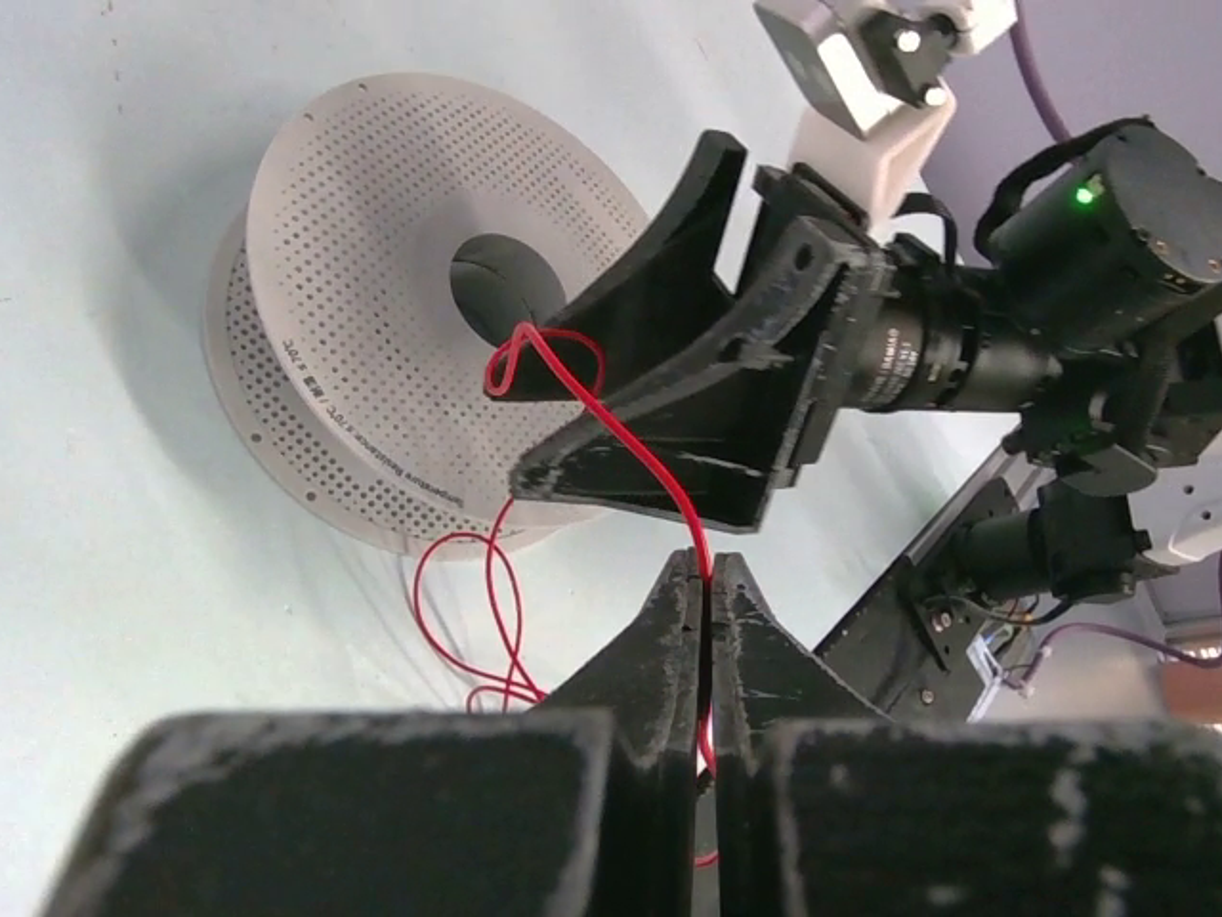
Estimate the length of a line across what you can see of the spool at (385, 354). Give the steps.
Physical size ≈ 20.0 cm
Edges: (308, 509), (513, 99)
Apparent size = √((513 − 308)² + (509 − 99)²) = 458 px
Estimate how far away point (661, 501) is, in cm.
26.7
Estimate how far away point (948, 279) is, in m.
0.285
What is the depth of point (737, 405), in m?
0.252
